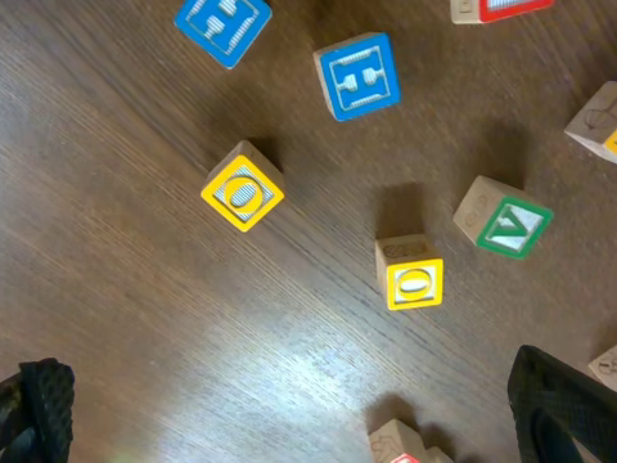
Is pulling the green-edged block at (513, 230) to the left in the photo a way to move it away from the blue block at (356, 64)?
no
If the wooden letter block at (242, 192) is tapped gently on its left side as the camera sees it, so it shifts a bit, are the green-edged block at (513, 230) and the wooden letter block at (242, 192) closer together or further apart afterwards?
closer together
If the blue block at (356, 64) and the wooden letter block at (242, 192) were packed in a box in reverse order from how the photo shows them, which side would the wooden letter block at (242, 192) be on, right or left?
right
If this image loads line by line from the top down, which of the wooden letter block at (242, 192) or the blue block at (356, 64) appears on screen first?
the blue block
